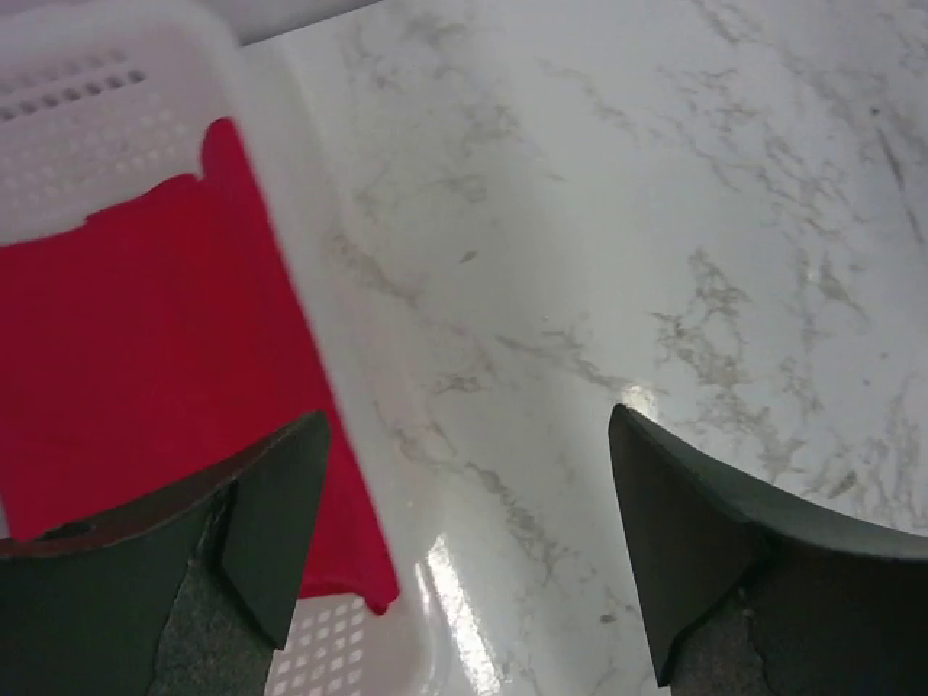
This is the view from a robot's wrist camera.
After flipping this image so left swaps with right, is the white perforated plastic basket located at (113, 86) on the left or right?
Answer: Right
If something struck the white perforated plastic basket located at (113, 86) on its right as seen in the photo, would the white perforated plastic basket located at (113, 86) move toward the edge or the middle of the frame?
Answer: The edge
